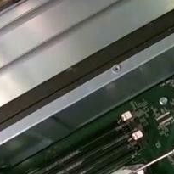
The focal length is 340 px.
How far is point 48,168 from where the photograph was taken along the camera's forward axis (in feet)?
1.067

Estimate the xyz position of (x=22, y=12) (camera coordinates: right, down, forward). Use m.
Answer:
(-0.071, -0.082, 0.392)

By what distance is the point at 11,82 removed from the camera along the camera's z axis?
0.376 m

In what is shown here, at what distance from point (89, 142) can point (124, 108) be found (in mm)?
48

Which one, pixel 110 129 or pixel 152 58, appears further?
pixel 110 129

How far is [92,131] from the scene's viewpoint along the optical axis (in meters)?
0.328

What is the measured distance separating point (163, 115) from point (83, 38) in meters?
0.122

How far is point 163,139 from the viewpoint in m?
0.320

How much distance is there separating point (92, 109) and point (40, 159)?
85 millimetres

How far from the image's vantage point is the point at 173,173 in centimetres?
31.2

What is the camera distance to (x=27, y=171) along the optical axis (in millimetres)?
328

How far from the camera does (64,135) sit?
0.319 meters

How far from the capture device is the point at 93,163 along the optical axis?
0.321 m

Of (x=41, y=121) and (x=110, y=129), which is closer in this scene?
(x=41, y=121)

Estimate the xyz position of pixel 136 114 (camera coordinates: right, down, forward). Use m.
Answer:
(0.049, 0.028, 0.329)

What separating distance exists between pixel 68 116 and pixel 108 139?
78mm

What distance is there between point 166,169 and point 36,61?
0.591 feet

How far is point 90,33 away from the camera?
14.77 inches

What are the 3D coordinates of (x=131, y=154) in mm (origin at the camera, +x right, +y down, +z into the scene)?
(43, 65, 318)
